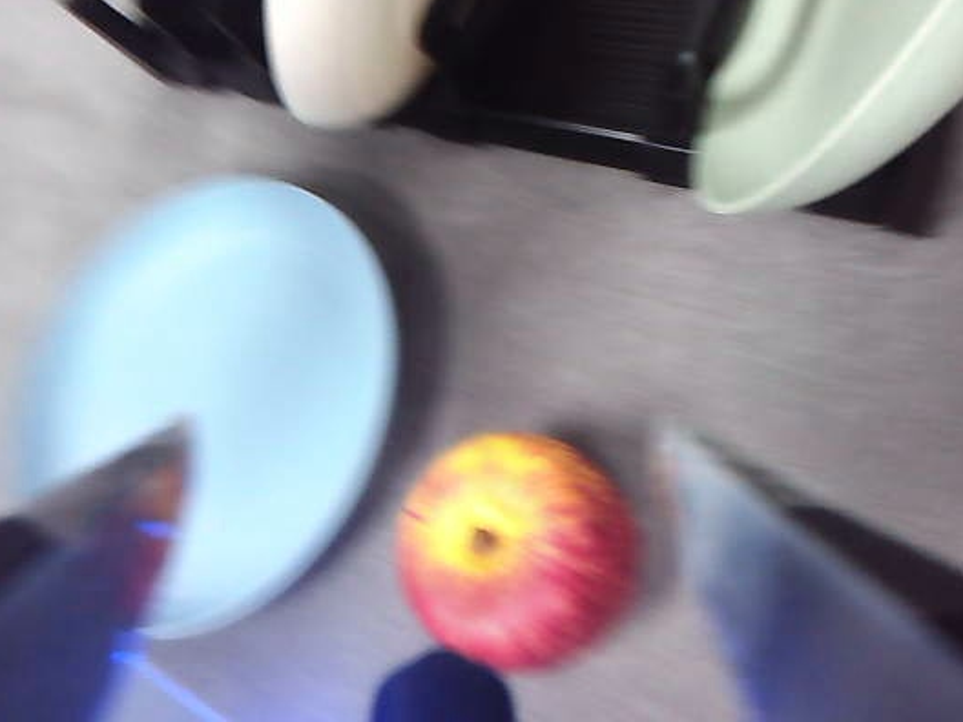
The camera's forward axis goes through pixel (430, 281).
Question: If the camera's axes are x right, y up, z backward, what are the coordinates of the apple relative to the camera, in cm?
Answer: [2.5, -7.8, -23.7]

